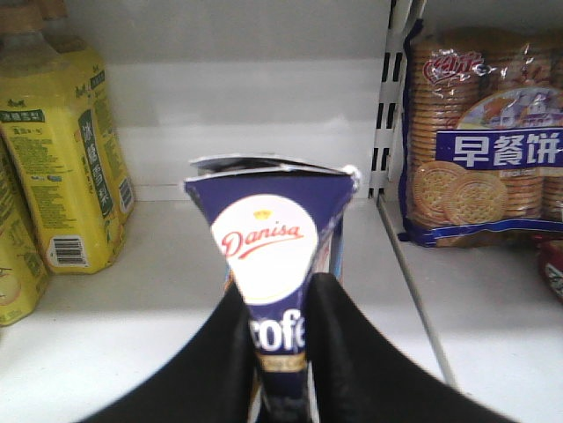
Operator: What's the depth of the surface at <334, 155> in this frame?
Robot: 46.1 centimeters
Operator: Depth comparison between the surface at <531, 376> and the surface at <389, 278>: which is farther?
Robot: The surface at <389, 278>
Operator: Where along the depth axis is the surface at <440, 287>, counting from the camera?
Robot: 35.3 centimeters
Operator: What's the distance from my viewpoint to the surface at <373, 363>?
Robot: 7.4 centimeters
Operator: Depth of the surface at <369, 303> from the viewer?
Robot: 34.4 centimeters
